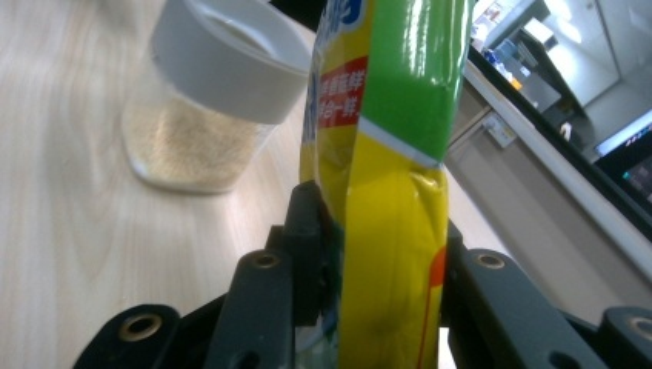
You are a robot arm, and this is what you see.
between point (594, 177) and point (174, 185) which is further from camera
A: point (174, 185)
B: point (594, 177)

B

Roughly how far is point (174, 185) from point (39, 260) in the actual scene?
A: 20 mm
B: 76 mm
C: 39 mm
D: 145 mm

B

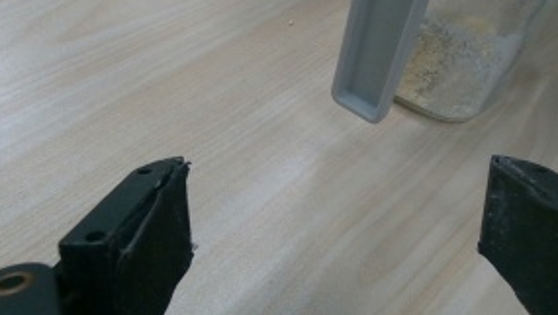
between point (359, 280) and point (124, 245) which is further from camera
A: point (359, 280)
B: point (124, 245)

A

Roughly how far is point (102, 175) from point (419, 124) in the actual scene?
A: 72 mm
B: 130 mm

B

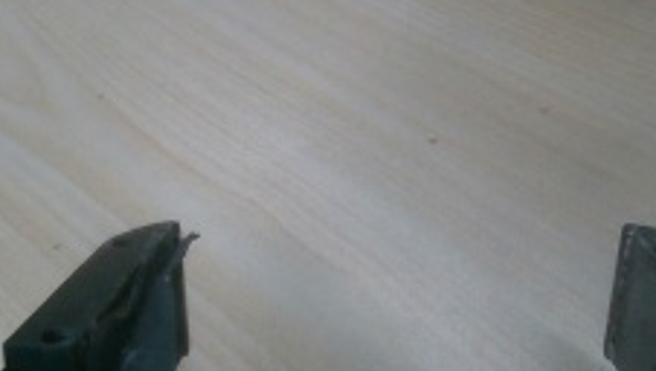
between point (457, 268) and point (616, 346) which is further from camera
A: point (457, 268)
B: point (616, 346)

A

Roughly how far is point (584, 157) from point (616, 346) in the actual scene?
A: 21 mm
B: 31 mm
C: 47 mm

C

